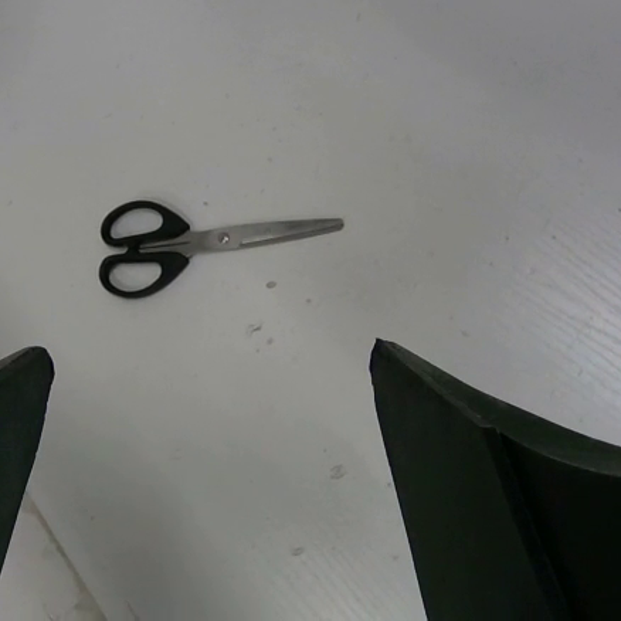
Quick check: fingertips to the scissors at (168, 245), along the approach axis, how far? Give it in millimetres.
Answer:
165mm
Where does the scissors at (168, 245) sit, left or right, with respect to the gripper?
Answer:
left
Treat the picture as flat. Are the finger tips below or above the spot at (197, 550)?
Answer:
above
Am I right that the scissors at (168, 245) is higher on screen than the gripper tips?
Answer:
yes
